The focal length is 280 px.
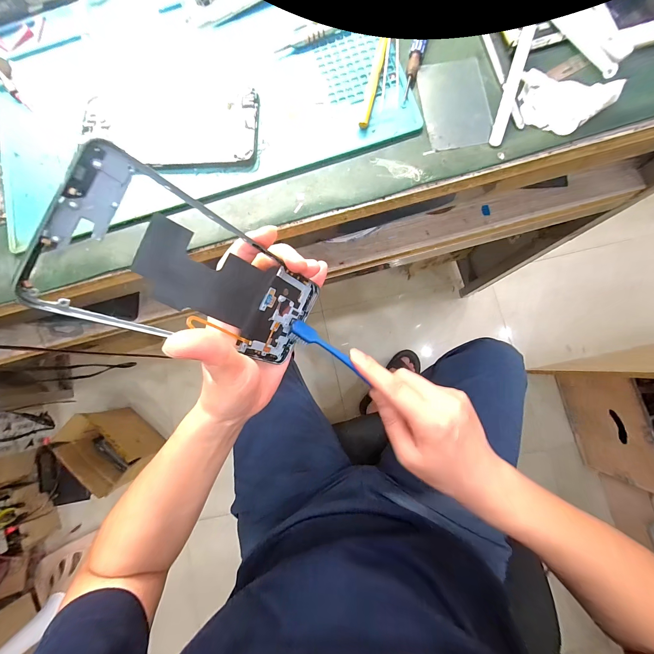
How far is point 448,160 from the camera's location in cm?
23.2

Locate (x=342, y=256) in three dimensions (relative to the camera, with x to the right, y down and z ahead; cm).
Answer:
(2.1, -9.7, 38.5)

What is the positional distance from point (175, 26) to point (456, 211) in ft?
1.193

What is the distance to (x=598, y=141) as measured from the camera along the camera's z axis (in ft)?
0.746

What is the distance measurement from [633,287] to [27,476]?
2096mm

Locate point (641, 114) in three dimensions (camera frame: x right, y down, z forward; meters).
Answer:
(0.253, -0.171, 0.225)

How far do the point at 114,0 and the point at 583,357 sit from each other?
1.283 metres

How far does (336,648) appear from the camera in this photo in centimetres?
22.2

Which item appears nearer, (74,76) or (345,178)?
(345,178)

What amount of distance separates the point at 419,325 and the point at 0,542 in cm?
145.6

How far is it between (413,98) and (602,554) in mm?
412

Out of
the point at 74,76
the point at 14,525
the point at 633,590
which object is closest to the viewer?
the point at 633,590

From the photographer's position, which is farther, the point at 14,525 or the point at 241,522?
the point at 14,525

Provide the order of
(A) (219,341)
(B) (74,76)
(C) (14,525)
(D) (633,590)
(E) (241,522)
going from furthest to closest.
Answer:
(C) (14,525)
(E) (241,522)
(B) (74,76)
(D) (633,590)
(A) (219,341)

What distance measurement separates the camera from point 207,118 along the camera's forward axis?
24.9 centimetres

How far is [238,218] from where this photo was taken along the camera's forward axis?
240 millimetres

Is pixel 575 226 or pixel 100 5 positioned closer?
pixel 100 5

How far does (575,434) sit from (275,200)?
1132 millimetres

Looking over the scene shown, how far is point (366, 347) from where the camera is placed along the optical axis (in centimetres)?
97.5

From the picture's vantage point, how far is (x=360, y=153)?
0.796ft

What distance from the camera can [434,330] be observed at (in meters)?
0.945

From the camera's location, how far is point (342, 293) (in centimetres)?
99.7

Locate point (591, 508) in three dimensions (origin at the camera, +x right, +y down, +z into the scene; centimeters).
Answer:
(80.8, 55.5, 85.2)
